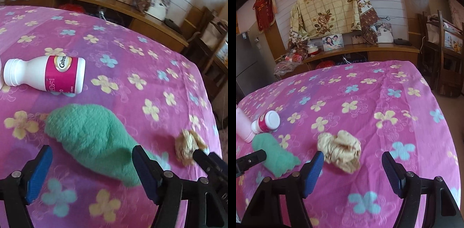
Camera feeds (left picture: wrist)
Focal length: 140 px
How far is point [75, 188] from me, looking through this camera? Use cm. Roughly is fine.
About 12 cm.
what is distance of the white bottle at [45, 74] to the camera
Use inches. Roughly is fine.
Its depth is about 5 in.
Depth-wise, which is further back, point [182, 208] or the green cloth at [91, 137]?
Point [182, 208] is more distant.
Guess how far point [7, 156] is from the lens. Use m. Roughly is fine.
Looks like 0.11 m.
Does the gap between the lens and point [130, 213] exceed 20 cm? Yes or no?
No
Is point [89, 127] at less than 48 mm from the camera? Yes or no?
No
